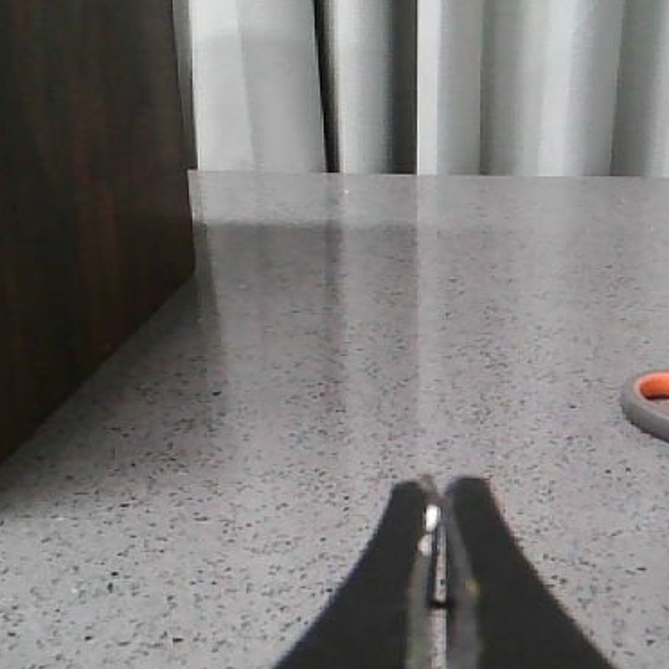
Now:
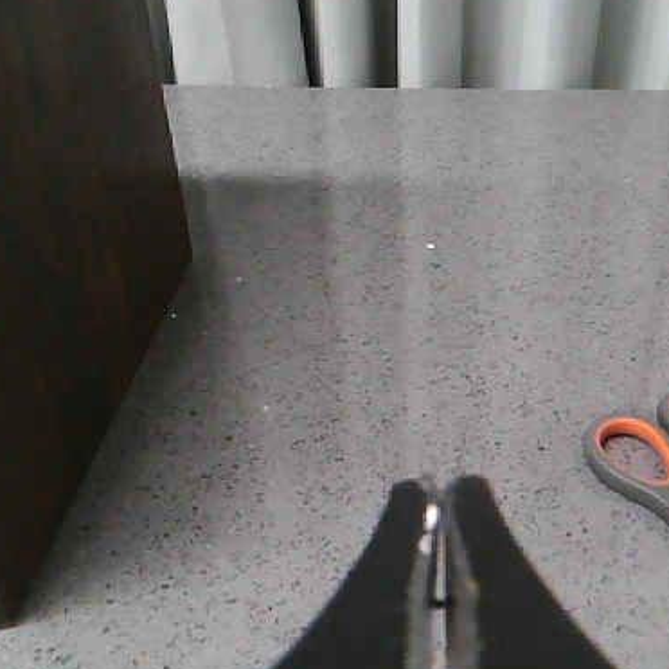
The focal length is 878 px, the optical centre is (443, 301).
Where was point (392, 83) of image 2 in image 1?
[410, 170]
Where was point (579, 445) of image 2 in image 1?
[616, 403]
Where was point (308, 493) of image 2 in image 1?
[303, 435]
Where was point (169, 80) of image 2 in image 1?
[191, 166]
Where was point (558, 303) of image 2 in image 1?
[584, 306]
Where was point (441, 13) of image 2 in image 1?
[460, 101]
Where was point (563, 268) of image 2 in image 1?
[589, 283]
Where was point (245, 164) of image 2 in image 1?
[259, 216]
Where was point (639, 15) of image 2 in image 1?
[653, 106]
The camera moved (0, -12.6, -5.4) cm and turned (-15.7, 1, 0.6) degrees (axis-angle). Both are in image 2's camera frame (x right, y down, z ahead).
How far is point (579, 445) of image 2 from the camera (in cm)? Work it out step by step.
Match in image 1: (616, 403)
Lens distortion: small
With the camera's turn undone = (616, 403) rotated by (15.7, -1, -0.6) degrees = (601, 159)
Disparity in y = 159 − 445 = -286 px
Pixels from centre = 159 − 301 = -142 px
Depth = (focal length × move down − pixels from centre × move ahead) ÷ disparity = (878 × (-12.6) − (-142) × (-5.4)) ÷ (-286) = (-11062.8 − 766.8) ÷ (-286) = -11829.6 ÷ (-286) = 41.4 cm
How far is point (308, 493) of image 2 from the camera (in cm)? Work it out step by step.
Match in image 1: (303, 435)
Lens distortion: small
With the camera's turn undone = (303, 435) rotated by (15.7, -1, -0.6) degrees = (288, 194)
Disparity in y = 194 − 493 = -299 px
Pixels from centre = 194 − 301 = -107 px
Depth = (focal length × move down − pixels from centre × move ahead) ÷ disparity = (878 × (-12.6) − (-107) × (-5.4)) ÷ (-299) = (-11062.8 − 577.8) ÷ (-299) = -11640.6 ÷ (-299) = 38.9 cm
